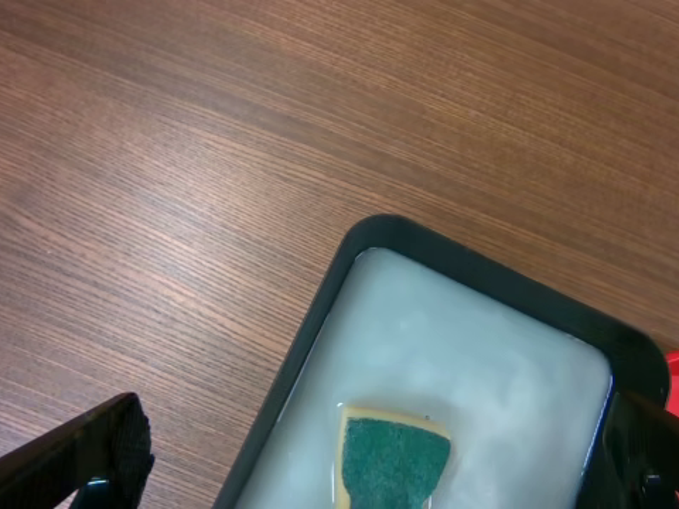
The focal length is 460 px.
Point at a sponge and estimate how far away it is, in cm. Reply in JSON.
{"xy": [395, 446], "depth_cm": 22.3}
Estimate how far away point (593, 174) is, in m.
0.310
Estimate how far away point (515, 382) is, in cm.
26.7
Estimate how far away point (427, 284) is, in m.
0.275
